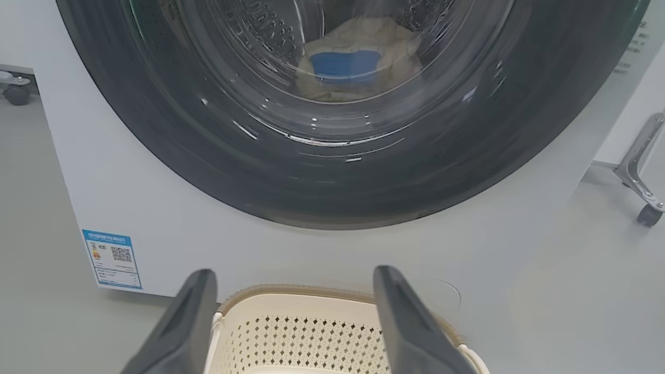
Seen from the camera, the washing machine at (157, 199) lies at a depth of 0.457 m.
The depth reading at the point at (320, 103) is 0.458 m.
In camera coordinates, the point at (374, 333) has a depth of 0.490 m.
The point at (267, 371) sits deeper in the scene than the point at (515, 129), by 0.119 m.
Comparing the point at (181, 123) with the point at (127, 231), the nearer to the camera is the point at (181, 123).
